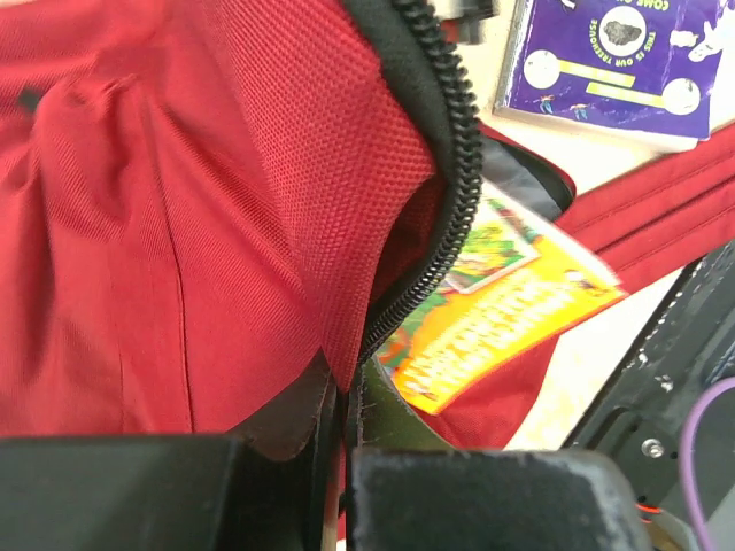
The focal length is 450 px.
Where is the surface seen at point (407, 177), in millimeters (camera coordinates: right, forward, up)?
(7, 97, 22)

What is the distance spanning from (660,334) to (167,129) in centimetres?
35.4

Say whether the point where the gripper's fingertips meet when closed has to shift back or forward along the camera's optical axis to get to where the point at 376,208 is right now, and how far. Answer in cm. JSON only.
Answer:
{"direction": "back", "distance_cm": 4.9}

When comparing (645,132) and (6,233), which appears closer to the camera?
(6,233)

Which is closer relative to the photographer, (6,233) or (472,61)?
(6,233)

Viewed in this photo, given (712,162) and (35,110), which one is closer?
(35,110)

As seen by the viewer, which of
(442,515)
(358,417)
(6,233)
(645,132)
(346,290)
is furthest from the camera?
(645,132)

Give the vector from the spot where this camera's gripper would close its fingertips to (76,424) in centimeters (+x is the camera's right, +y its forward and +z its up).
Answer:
(-16.0, 10.1, -5.7)

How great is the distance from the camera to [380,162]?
9.6 cm

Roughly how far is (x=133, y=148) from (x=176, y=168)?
0.03 m

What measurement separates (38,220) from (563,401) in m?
0.35

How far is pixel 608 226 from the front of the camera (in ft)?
1.01

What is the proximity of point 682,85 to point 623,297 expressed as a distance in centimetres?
14.5

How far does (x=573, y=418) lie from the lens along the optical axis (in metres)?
0.33

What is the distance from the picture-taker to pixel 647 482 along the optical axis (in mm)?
337

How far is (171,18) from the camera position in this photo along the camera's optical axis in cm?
24.5

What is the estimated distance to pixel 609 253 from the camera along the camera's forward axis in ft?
1.01

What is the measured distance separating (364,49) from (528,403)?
0.27m

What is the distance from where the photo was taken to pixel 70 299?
248 millimetres

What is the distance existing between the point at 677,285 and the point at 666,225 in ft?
0.15

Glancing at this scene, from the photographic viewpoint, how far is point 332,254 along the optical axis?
107mm

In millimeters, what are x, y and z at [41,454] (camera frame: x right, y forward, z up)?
(-25, 33, -13)

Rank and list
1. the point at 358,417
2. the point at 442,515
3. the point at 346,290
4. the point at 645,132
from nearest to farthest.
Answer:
the point at 442,515 < the point at 358,417 < the point at 346,290 < the point at 645,132

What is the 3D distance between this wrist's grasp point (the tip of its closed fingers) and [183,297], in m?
0.14

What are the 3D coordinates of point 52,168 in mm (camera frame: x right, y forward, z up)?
(-179, 246, 62)

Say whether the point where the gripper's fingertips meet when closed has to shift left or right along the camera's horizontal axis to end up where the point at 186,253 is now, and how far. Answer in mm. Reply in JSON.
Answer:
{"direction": "left", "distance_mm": 94}

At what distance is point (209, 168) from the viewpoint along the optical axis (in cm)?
23.0
